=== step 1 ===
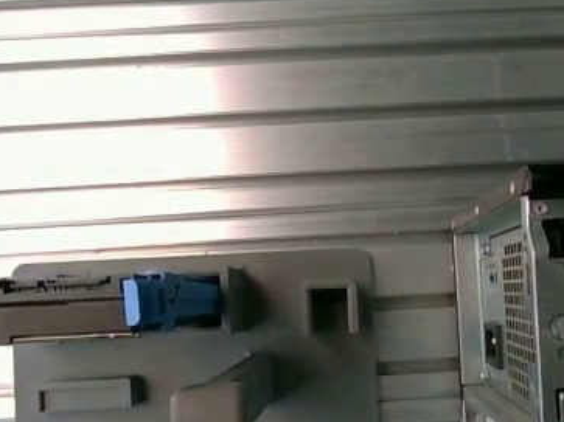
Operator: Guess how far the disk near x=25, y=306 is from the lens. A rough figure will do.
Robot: Estimated at 236 millimeters.
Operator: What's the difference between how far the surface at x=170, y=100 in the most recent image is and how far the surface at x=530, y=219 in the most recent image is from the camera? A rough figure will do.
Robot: Just about 197 millimeters.
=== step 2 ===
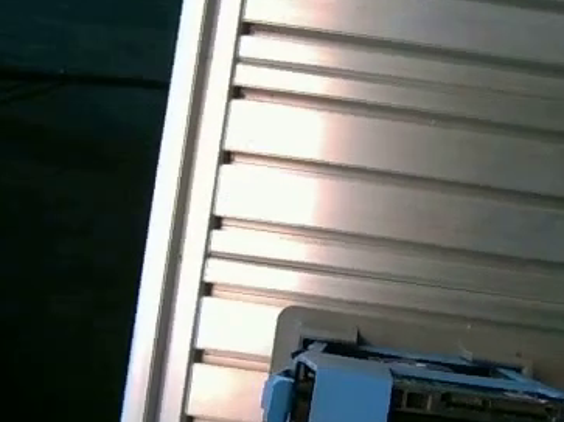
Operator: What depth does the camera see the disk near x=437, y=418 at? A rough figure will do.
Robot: It's roughly 198 millimeters from the lens.
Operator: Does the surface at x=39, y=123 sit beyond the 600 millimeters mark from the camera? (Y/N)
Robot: Y
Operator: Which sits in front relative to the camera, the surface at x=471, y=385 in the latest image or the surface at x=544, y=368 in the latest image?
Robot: The surface at x=471, y=385 in the latest image is nearer.
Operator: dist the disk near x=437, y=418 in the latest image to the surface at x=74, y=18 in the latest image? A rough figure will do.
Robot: Estimated: 1246 millimeters.
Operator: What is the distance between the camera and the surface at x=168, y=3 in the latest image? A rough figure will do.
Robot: Its depth is about 1254 millimeters.
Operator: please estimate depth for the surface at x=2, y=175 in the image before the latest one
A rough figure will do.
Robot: About 410 millimeters.
